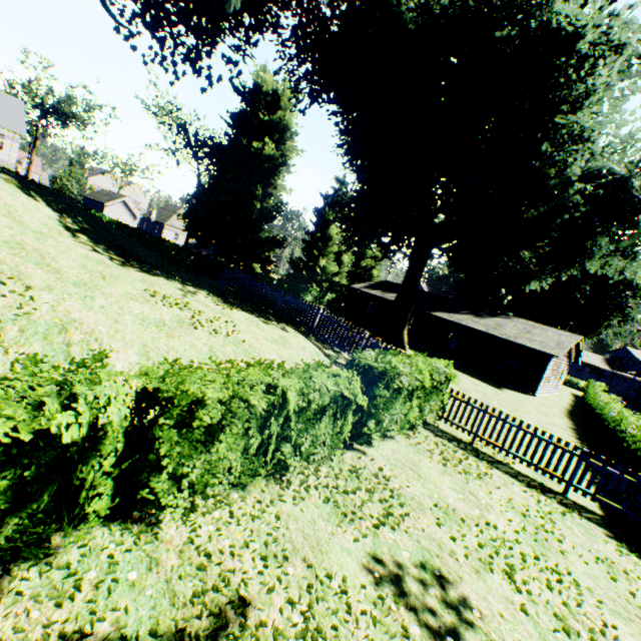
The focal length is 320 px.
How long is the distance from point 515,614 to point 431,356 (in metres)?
25.3

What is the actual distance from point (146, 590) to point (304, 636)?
1.66m

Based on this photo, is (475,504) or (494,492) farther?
(494,492)

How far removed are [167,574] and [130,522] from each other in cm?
80

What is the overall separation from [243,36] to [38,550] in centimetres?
2363

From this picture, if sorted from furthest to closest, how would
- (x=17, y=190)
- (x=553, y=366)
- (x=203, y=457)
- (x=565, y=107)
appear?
(x=553, y=366) > (x=565, y=107) > (x=17, y=190) > (x=203, y=457)

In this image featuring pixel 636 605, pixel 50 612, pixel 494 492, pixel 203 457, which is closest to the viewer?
pixel 50 612

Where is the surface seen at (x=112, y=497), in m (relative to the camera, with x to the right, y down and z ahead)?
(-2.60, 2.21, 4.01)

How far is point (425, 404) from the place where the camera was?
9.38m

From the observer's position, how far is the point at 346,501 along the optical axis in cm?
552

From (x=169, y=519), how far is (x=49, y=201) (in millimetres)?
14444

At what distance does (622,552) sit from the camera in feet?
22.4

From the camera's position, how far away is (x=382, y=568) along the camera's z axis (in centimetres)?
441

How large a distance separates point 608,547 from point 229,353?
31.1 feet

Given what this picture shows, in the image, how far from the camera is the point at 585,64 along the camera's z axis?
46.0 feet

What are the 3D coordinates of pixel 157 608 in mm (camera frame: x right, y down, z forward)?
(-1568, 2774, 3088)

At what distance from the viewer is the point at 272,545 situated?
420 cm

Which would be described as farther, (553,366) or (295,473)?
(553,366)

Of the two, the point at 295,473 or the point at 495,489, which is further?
the point at 495,489

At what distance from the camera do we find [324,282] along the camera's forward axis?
40.9m

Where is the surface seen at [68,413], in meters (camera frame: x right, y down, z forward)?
(-2.15, 0.79, 2.73)

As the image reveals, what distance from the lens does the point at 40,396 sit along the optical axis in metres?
2.97

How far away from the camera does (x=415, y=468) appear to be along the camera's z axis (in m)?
7.50
